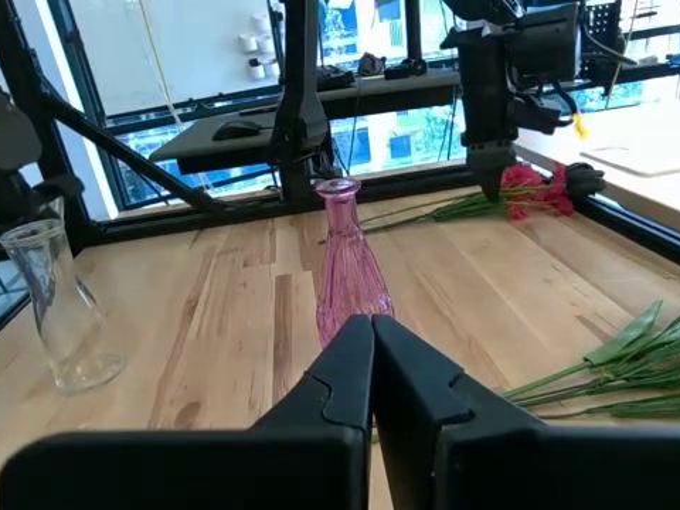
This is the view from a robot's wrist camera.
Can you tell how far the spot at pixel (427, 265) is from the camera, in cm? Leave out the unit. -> 53.5
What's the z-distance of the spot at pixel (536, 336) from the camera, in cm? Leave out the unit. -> 39.2
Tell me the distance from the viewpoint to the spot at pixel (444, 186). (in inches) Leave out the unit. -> 31.4
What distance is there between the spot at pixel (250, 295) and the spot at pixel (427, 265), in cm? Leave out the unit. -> 20.6
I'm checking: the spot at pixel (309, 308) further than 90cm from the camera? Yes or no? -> No
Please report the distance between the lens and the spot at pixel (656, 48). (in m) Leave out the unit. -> 2.615
